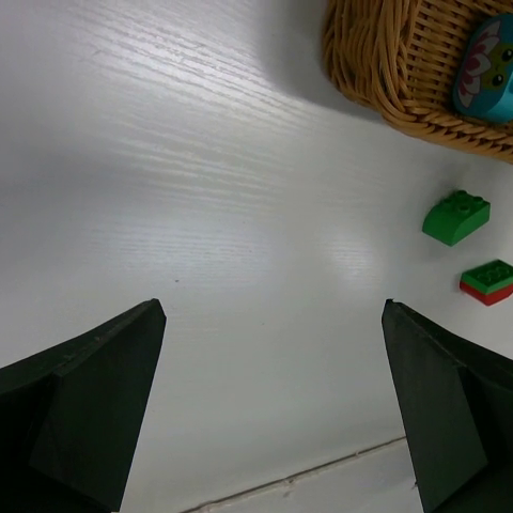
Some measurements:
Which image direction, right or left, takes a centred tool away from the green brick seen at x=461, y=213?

left

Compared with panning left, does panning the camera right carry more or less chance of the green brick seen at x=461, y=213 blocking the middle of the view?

more

